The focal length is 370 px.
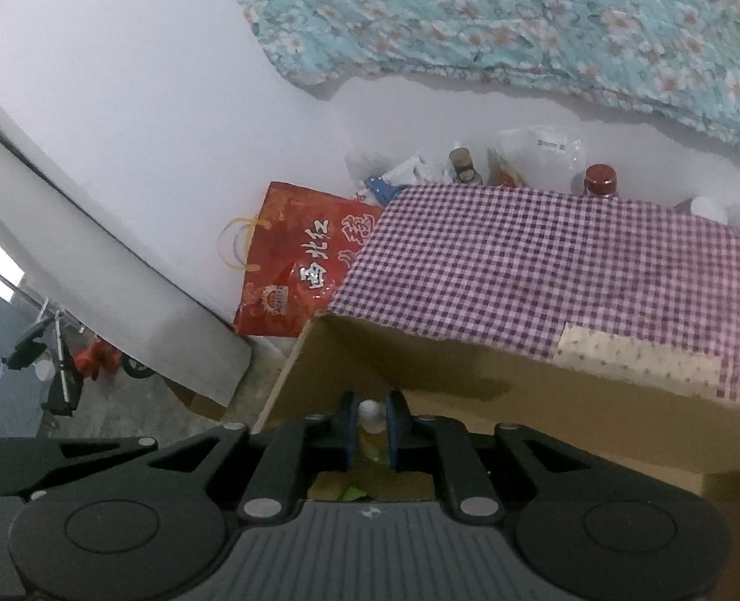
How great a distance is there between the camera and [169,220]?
624mm

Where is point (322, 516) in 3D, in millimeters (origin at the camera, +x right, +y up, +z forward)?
(-8, -37, 55)

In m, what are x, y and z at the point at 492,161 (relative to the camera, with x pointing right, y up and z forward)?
(0.292, 0.334, 0.806)

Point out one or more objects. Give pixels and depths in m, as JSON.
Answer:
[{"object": "white-capped bottle", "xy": [370, 413], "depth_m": 0.124}, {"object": "plastic bag", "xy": [539, 157], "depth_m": 0.715}]

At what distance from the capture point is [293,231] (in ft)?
2.349

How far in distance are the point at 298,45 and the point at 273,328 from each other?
639 mm

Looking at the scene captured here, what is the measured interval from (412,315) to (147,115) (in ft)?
2.035

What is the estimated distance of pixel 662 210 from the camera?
22.8cm

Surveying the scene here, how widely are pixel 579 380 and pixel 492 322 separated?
5.52 inches

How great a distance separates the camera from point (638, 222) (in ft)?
0.773

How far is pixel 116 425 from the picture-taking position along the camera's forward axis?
1175 mm

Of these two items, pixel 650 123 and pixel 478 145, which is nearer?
pixel 650 123

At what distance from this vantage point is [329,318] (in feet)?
0.586

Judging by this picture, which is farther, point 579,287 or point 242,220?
point 242,220

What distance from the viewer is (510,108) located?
2.177ft

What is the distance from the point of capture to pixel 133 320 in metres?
0.720

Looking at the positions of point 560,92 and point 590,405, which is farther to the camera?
point 560,92

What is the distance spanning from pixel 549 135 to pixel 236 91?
0.677m
